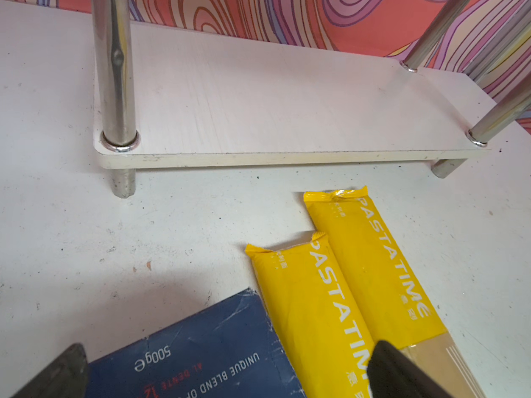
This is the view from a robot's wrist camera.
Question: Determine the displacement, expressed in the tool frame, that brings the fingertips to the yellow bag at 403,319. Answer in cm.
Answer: right: 15.9 cm / down: 11.5 cm / forward: 11.8 cm

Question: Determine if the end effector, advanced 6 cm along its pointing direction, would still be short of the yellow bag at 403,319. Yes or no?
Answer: yes

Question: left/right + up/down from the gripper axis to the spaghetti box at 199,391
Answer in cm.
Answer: left: 1.3 cm / down: 6.1 cm

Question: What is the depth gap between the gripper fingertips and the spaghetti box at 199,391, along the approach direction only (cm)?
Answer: 2.8 cm

